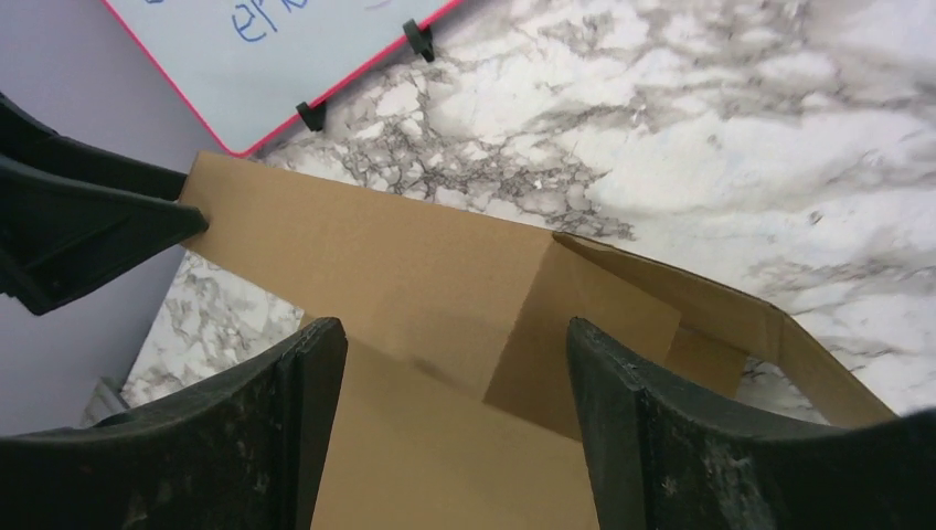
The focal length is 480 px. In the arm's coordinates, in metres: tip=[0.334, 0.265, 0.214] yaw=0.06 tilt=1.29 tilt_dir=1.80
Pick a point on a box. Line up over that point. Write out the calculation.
Box: pixel (456, 287)
Going straight down, the gripper lands at: (463, 332)
Offset right in the image ≈ -0.003 m
Offset up in the image ≈ 0.016 m
Image right, in the arm's axes = (cos(yaw), sin(yaw)) = (cos(0.06), sin(0.06)) = (0.998, 0.060)
Image up, in the arm's axes = (-sin(yaw), cos(yaw)) = (-0.060, 0.998)
Move = offset right × image right + offset up × image up = -0.003 × (0.998, 0.060) + 0.016 × (-0.060, 0.998) = (-0.004, 0.016) m
New position = tip + move = (0.334, 0.265) + (-0.004, 0.016) = (0.330, 0.281) m
Length of the move = √((-0.004)² + 0.016²) = 0.016 m
Lined up to begin with (within 0.02 m)? 0.016 < 0.02, so yes
